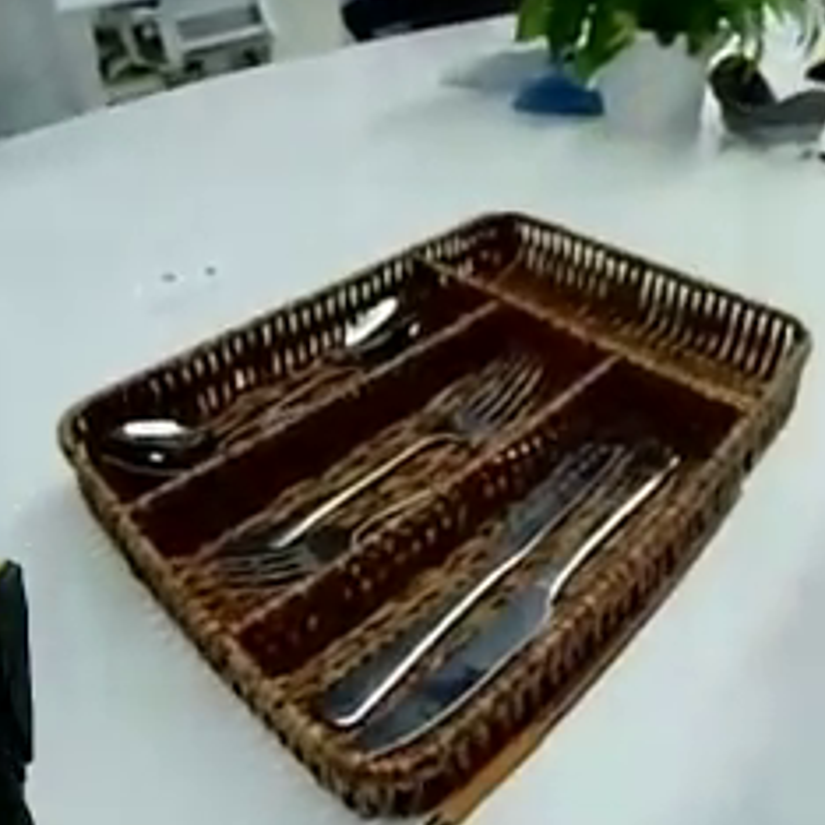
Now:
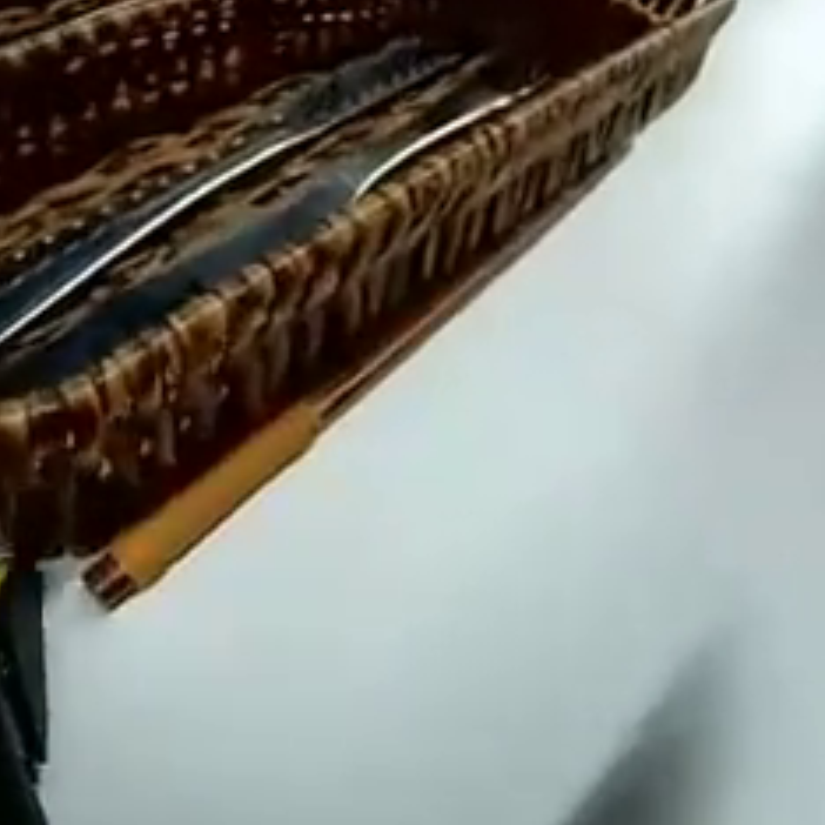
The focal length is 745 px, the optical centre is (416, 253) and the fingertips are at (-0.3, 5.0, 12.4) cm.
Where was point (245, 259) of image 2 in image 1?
[495, 659]
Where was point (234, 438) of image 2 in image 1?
[499, 746]
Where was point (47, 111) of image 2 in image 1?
[359, 579]
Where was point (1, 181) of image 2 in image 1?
[337, 619]
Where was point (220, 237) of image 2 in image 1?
[476, 635]
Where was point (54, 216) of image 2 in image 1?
[372, 634]
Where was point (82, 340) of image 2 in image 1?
[410, 710]
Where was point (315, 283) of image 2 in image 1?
[537, 665]
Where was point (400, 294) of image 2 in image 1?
[585, 652]
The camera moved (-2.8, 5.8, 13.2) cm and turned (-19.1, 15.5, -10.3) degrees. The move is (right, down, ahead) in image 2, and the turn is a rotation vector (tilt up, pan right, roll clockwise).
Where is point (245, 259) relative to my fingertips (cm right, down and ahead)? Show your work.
In image 1: (495, 659)
Lens distortion: too large to triangulate
Estimated depth: about 17.2 cm
Right of the camera = (x - centre x) * depth / focal length = (245 - 416) * 17.2 / 745 = -3.9 cm
Down from the camera = (y - centre y) * depth / focal length = (259 - 253) * 17.2 / 745 = 0.1 cm
Offset = (right, down, depth) - fingertips = (-3.9, 0.1, 17.2) - (-0.3, 5.0, 12.4) = (-3.6, -4.9, 4.8) cm
Between the fingers? no
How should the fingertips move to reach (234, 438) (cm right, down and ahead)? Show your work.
In image 1: (499, 746)
Lens distortion: too large to triangulate
Estimated depth: about 14.1 cm
Right of the camera: about -3.6 cm
Down from the camera: about 3.7 cm
Offset = (right, down, depth) - fingertips = (-3.6, 3.7, 14.1) - (-0.3, 5.0, 12.4) = (-3.3, -1.3, 1.7) cm
Between the fingers? no
